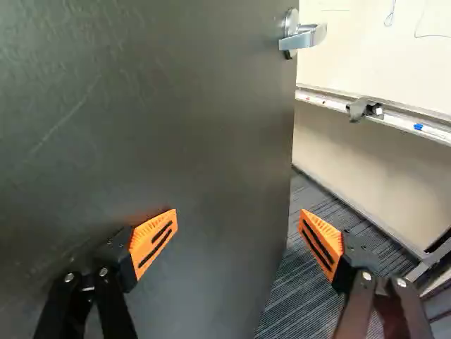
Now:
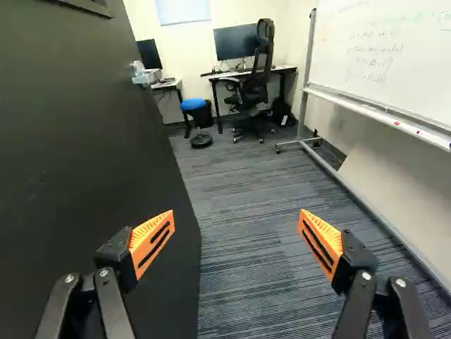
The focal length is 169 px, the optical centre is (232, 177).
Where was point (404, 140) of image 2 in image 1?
[320, 112]
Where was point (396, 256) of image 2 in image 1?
[335, 207]
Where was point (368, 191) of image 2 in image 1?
[305, 161]
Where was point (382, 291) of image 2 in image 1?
on the gripper
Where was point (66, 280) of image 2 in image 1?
on the gripper
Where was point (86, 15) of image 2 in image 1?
out of view
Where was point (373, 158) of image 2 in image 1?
[303, 131]
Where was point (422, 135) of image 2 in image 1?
[326, 104]
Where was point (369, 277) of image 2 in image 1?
on the gripper
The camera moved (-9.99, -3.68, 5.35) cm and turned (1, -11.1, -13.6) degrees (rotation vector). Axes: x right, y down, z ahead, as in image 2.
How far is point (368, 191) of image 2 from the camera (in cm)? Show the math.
Same point in image 1: (305, 161)
Lens distortion: small
Without the rotation = (305, 161) rotated by (-1, 11.1, 13.6) degrees = (349, 186)
Shift in x = 349 - 368 = -19 px
Pixels from centre = 349 - 232 = 117 px
Depth = (focal length * move right - pixels from centre * move ahead) / shift = (169 * (-9.99) - 117 * 5.35) / (-19) = (-1688.31 - 625.95) / (-19) = -2314.26 / (-19) = 121.8 cm
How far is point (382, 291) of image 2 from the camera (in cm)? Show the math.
Same point in image 1: it moves with the camera, so can't triangulate
Depth by eye: about 10.0 cm
